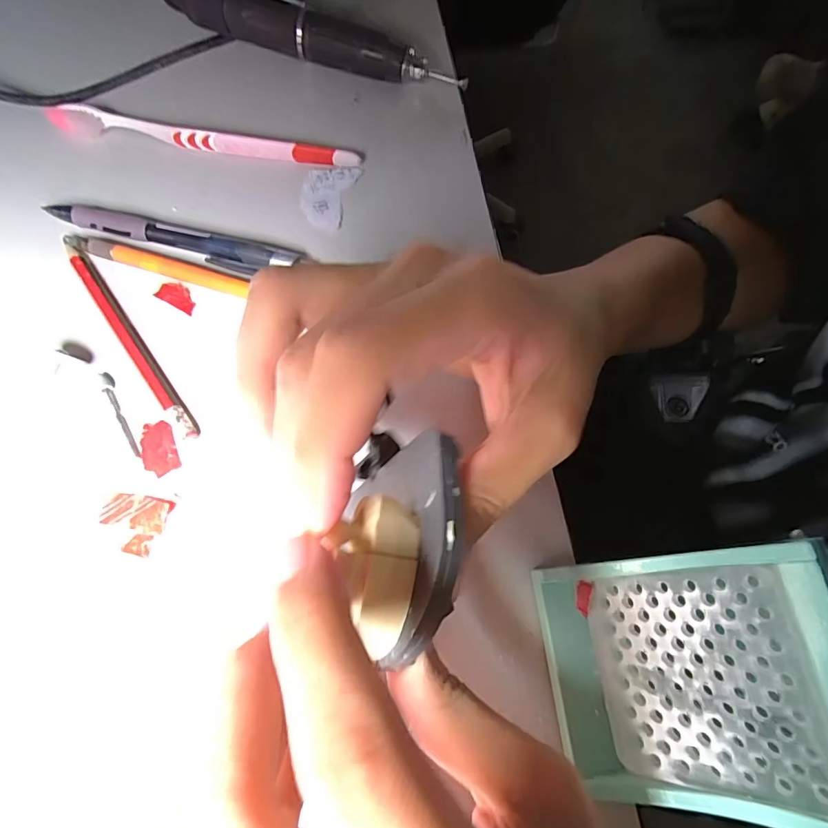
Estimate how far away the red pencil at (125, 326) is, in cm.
21.7
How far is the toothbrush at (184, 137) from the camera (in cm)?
25.5
